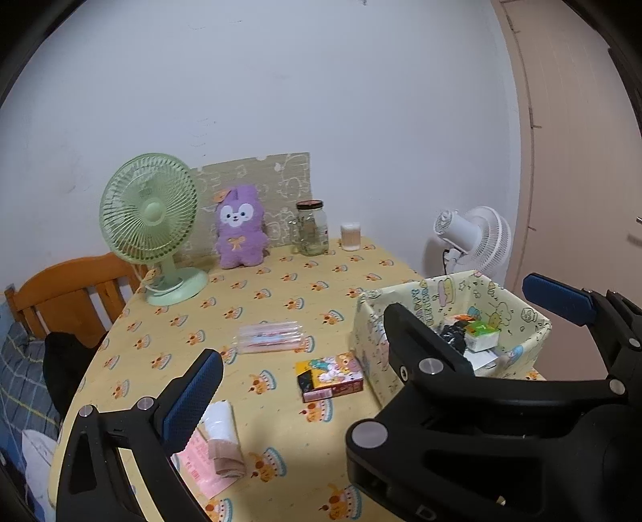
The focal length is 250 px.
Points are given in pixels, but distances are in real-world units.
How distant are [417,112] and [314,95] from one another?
36.6cm

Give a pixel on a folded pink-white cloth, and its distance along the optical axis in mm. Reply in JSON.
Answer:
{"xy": [221, 434], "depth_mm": 204}

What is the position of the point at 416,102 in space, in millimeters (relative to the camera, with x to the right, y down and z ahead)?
(323, -622, 655)

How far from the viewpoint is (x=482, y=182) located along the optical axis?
859 millimetres

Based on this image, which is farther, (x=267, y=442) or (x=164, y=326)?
(x=164, y=326)

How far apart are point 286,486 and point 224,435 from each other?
8.2cm

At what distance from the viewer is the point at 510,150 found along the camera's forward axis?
0.82 meters

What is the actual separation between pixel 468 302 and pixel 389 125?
2.114 feet

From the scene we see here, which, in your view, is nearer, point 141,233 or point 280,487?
point 280,487

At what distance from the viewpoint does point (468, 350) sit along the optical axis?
26.9 cm

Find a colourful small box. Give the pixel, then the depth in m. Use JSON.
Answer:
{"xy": [329, 378], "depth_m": 0.272}

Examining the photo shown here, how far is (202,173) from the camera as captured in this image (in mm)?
599

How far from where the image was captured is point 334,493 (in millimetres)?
163

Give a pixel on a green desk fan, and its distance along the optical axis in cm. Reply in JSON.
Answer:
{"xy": [151, 217], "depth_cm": 36.1}

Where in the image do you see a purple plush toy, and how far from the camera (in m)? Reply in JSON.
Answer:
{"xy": [241, 229], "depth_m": 0.602}

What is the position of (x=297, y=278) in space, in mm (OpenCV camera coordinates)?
(-60, -5, 552)

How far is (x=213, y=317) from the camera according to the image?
0.43 m

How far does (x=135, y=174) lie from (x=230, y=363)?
0.38 metres

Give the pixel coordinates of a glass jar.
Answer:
[311, 233]

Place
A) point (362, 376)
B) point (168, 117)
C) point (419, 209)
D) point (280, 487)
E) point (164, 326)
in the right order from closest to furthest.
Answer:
point (280, 487), point (362, 376), point (164, 326), point (168, 117), point (419, 209)

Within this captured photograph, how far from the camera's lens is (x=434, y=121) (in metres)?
0.70

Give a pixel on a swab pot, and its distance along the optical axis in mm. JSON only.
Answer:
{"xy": [350, 237], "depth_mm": 679}

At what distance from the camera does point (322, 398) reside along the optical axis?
0.863 ft
